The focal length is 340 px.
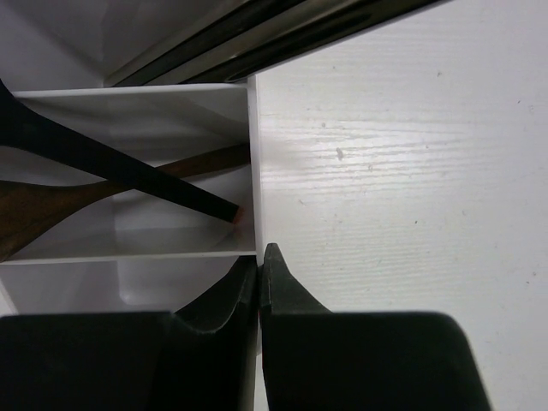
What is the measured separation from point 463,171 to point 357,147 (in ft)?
0.222

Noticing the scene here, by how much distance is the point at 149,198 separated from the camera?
199 millimetres

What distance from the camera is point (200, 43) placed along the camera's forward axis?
101 mm

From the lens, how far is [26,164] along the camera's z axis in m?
0.131

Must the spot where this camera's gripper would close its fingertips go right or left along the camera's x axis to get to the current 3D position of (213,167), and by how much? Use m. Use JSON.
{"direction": "left", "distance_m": 0.030}

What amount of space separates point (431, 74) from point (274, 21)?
0.524 ft

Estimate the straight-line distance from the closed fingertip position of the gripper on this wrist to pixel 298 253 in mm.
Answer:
62

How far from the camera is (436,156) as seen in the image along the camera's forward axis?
8.11 inches

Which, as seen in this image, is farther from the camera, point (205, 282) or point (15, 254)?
point (205, 282)

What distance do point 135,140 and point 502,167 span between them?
8.45 inches

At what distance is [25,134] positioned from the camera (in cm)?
9.8

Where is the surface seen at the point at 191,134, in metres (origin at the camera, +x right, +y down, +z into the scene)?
(-0.042, -0.036, 0.168)

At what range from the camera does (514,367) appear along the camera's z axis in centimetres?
21.4

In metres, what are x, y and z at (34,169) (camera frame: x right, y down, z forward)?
(-0.097, -0.016, 0.135)

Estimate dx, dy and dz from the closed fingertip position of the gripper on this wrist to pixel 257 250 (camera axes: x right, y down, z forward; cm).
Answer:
(-0.1, -0.4, -2.7)

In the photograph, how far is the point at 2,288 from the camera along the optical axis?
12.1cm

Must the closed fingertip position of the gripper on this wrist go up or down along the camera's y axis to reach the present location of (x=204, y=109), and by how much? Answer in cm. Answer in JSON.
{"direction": "up", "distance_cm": 5.6}

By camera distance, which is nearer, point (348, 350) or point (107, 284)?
point (348, 350)

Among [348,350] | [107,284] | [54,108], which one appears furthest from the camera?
[107,284]

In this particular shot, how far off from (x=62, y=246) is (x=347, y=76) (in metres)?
0.174

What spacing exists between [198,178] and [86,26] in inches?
3.53

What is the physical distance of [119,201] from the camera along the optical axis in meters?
0.197

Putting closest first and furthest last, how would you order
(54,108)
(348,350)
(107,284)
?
(348,350) < (54,108) < (107,284)

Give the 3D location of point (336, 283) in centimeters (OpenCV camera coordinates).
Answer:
(3.7, 4.7, 20.9)

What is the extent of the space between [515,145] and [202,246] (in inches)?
7.74

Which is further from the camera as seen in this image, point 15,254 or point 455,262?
point 455,262

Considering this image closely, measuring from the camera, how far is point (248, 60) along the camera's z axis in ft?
0.307
